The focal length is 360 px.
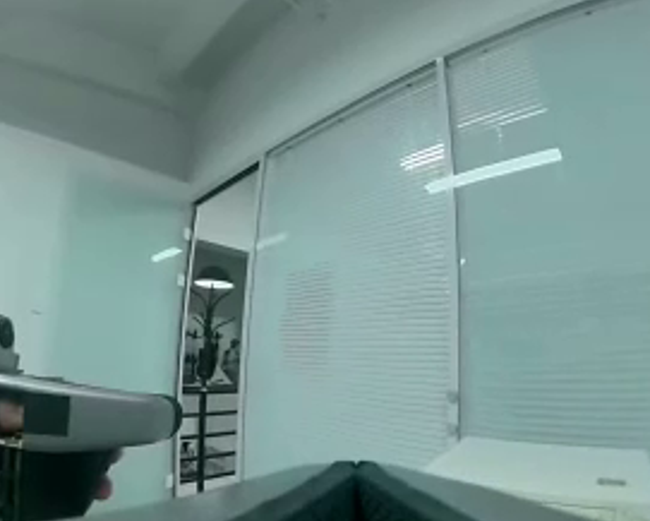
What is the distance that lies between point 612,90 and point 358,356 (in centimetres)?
113.6

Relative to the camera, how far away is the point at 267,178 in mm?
1915

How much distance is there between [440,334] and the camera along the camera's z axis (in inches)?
40.07

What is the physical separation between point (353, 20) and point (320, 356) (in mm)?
1643

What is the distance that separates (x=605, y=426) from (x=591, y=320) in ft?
0.828

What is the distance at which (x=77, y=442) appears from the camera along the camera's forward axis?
0.487ft

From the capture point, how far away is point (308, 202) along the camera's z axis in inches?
63.68

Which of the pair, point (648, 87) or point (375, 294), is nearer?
point (648, 87)

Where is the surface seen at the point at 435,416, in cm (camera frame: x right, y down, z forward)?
(31.7, 44.9, 95.6)

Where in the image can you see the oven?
(543, 478)

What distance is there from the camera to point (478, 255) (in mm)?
987

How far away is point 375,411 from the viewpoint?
3.633ft

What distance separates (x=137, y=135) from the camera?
2.437 meters

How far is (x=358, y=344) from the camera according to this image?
1.228 metres

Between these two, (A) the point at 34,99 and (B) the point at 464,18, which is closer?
(B) the point at 464,18

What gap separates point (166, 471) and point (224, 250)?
1543 millimetres

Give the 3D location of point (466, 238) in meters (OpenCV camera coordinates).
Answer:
(0.418, -0.068, 1.026)

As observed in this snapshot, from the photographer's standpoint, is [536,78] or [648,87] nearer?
[648,87]
